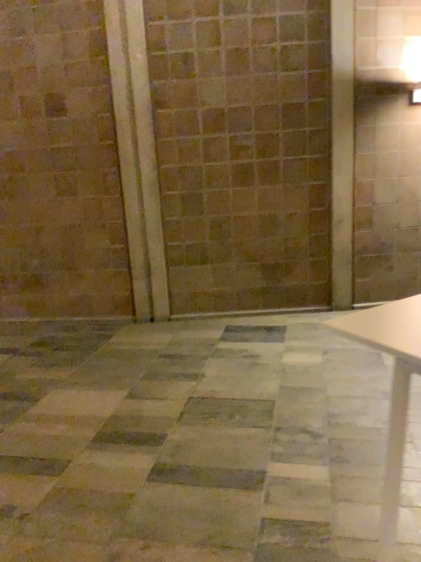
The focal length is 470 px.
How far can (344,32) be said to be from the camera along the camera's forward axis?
169 inches

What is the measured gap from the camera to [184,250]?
4723 mm

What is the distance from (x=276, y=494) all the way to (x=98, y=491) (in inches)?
33.9

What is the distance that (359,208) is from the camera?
4.65 meters

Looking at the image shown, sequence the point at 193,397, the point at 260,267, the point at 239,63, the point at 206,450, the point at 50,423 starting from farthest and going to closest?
the point at 260,267
the point at 239,63
the point at 193,397
the point at 50,423
the point at 206,450

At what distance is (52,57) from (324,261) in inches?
130

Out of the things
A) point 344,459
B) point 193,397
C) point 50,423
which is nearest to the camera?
point 344,459

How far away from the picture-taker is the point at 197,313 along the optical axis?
4.93 m

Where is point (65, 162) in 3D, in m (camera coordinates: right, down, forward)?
(-1.43, -1.11, 4.62)

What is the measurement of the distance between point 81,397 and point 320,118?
3273mm

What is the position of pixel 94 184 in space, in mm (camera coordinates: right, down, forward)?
(-1148, -899, 4637)

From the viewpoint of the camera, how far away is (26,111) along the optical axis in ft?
15.0

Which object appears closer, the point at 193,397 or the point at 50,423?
the point at 50,423

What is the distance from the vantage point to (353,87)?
4.41 m

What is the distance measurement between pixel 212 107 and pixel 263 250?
4.80 feet

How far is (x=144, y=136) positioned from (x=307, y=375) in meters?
2.67

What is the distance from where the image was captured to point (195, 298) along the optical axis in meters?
4.86

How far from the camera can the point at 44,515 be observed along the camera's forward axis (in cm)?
214

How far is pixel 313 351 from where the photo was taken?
3.85m

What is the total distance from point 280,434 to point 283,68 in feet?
10.9

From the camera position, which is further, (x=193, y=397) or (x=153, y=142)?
(x=153, y=142)

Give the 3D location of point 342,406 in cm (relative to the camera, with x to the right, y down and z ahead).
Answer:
(84, 83, 293)
